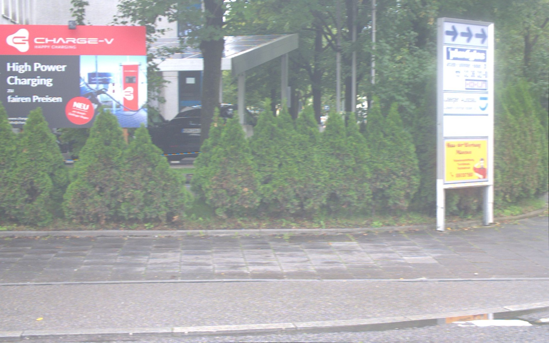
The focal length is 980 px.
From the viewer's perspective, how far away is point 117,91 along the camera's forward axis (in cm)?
1356

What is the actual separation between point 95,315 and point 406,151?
19.6 feet

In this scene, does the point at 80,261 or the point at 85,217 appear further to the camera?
the point at 85,217

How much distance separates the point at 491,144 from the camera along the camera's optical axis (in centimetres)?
1360

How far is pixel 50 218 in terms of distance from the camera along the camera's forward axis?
12.5 meters

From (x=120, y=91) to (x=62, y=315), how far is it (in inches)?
224

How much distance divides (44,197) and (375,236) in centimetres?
433

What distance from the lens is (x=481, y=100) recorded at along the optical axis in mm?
13410

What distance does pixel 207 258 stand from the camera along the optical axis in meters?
11.0

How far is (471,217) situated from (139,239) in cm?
476

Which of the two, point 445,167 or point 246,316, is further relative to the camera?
point 445,167

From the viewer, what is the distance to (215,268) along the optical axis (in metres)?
10.4

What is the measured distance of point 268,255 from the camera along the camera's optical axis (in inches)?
437

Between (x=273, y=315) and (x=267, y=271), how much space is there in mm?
2058

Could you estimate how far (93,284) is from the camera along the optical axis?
9536mm

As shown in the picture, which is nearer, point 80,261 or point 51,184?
point 80,261

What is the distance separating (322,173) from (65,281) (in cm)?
411

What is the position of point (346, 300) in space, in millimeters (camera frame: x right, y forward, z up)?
(671, 8930, -1202)

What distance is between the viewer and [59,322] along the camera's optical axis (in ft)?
26.4

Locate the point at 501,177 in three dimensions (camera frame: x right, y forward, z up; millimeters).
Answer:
(3225, 13808, -138)

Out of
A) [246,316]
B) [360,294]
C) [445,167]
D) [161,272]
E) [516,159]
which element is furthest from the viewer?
[516,159]

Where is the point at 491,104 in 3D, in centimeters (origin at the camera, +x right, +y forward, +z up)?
(303, 1355, 87)

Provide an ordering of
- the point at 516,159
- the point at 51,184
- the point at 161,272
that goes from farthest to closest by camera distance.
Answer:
the point at 516,159 → the point at 51,184 → the point at 161,272
